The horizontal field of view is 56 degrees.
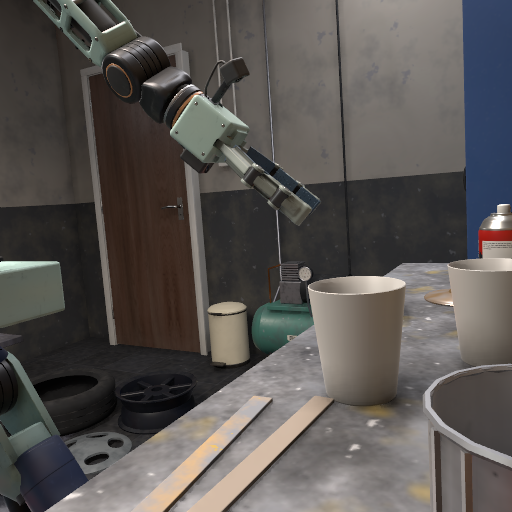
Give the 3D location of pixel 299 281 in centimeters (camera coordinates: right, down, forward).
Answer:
(24.3, 14.3, 271.7)

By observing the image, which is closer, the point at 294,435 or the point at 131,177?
the point at 294,435

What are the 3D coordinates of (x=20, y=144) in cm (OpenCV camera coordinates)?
(-168.5, -79.8, 347.3)

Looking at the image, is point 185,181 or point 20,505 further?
point 185,181

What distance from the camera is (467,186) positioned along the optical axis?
1.419 meters

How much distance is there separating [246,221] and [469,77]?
192.5cm

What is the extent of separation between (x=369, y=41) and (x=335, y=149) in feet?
1.964

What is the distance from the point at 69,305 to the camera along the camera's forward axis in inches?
151.00

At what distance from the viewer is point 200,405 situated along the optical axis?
1.658ft

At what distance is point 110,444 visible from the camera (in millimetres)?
2149

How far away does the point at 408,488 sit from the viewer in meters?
0.340

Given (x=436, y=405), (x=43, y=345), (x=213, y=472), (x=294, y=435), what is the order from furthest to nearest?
1. (x=43, y=345)
2. (x=294, y=435)
3. (x=213, y=472)
4. (x=436, y=405)

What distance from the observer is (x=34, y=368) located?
3293 mm

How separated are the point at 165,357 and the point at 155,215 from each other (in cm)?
98.3

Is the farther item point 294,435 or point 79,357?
point 79,357

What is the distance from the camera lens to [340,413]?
46.4cm

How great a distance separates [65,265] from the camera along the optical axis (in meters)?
3.804

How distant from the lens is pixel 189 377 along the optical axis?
8.160 ft

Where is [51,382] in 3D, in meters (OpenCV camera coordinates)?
(-1.128, 0.698, 2.678)

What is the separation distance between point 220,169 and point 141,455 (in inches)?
113.97

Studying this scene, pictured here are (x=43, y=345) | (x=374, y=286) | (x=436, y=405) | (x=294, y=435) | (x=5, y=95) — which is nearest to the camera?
(x=436, y=405)

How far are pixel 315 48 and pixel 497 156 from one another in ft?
5.662

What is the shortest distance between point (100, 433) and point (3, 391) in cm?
154.4
